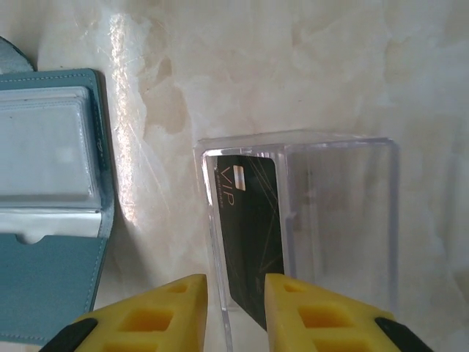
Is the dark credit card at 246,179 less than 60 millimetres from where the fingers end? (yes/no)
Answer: Yes.
